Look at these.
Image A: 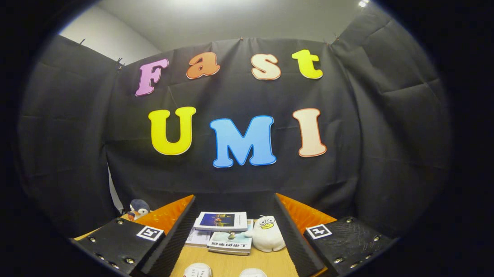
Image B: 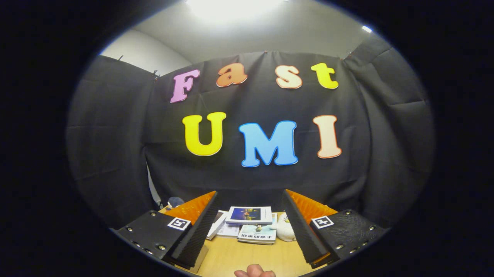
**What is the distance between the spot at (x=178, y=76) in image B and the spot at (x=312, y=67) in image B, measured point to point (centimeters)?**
Looks like 126.8 centimetres.

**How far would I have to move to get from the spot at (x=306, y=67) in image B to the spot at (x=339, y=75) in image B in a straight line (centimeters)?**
Roughly 30.0 centimetres in a straight line.

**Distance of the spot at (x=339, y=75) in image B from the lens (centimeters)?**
72.1 centimetres from the camera.

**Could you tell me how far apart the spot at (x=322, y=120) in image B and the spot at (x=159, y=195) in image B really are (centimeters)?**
The distance is about 160.8 centimetres.

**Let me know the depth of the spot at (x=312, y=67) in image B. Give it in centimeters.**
The camera is 76.0 centimetres from the spot at (x=312, y=67) in image B.

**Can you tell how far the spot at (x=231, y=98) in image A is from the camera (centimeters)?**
Somewhere near 86.7 centimetres.

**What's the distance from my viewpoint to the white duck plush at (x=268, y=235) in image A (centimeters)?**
Close to 43.5 centimetres.

